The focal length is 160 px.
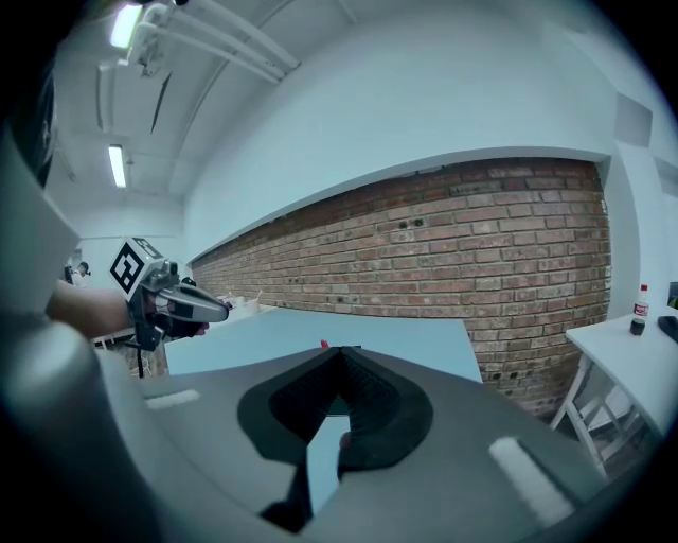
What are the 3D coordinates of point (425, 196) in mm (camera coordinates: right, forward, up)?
(363, 613, 321)

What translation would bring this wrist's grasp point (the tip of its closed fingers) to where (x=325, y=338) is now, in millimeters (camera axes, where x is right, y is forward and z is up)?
(-56, 498, -216)

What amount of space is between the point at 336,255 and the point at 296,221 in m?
0.384

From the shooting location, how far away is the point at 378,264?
0.755 m

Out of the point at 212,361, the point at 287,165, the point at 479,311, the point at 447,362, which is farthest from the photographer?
the point at 287,165

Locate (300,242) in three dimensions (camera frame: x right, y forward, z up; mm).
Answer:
(-265, 1003, 183)

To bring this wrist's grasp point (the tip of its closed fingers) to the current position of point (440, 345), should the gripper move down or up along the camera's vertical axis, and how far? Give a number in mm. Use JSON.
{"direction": "down", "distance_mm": 183}

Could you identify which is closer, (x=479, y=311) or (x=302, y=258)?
(x=479, y=311)

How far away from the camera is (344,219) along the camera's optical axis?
824 millimetres

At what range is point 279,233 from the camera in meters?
1.103

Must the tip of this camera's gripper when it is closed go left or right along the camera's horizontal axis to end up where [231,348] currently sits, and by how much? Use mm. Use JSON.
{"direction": "left", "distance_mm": 440}

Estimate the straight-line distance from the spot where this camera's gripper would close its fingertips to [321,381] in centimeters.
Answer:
2.6

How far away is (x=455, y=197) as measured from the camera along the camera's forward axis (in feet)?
1.807

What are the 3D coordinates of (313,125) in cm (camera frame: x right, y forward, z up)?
(-15.9, 70.7, 80.9)

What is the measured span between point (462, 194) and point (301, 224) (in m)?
0.879

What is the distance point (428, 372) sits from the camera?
0.069 meters

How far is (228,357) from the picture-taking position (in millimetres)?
468

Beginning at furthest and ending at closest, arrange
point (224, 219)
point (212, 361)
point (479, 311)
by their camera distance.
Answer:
point (224, 219), point (479, 311), point (212, 361)

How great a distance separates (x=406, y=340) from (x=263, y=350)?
0.520 m

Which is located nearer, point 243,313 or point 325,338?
point 325,338

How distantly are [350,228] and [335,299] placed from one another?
402 millimetres

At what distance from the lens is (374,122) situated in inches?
21.60

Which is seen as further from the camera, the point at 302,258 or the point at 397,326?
the point at 302,258

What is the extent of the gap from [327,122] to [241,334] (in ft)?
3.836

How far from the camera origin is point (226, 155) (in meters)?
1.296

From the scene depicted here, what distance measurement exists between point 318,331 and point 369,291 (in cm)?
31.4

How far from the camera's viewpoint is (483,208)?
49.6cm
